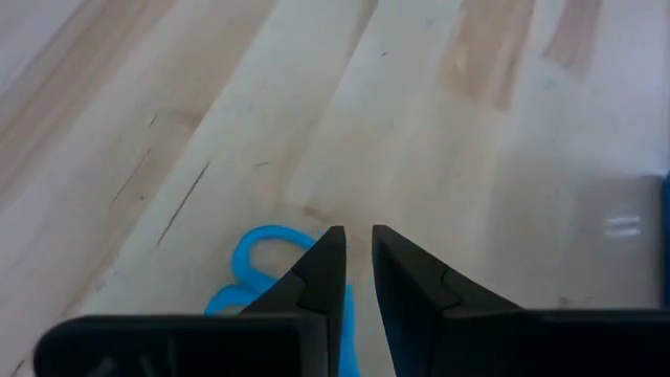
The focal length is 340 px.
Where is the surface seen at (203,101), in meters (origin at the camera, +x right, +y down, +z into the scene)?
(-0.058, -0.038, 0.152)

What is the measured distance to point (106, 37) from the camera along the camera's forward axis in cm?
15.3

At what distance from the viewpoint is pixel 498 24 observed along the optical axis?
0.652ft

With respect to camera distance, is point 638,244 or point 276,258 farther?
point 638,244

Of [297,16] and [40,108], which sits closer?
[40,108]

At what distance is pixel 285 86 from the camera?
0.531 ft

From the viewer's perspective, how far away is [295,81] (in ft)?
0.536

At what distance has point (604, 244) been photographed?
16.6 centimetres

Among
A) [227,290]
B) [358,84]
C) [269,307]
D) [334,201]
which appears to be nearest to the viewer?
[269,307]

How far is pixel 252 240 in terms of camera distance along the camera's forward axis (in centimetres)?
13.4

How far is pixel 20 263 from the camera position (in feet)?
0.399

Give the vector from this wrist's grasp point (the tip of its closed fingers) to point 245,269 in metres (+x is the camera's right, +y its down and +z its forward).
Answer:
(-0.044, 0.013, 0.021)

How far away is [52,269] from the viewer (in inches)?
4.83

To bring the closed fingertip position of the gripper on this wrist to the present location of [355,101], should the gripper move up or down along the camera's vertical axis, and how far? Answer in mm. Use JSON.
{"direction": "up", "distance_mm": 60}

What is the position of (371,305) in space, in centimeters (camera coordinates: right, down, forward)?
(1.5, 4.8, 13.8)

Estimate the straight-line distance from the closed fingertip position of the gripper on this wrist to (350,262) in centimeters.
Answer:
3.6

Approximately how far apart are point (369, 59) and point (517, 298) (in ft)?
0.436

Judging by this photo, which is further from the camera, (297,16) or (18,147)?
(297,16)

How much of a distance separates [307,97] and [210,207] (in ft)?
0.219

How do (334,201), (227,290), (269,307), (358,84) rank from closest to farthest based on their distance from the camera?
(269,307) → (227,290) → (334,201) → (358,84)

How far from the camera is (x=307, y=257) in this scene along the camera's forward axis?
3.28 inches

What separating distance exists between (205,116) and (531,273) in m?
0.162

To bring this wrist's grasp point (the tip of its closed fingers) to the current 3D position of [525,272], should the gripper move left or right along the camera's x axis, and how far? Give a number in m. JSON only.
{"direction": "right", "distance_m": 0.076}

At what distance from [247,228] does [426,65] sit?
123 mm

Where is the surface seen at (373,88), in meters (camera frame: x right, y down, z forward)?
(0.019, -0.049, 0.170)

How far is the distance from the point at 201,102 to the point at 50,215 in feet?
0.237

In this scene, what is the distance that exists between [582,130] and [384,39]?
119 mm
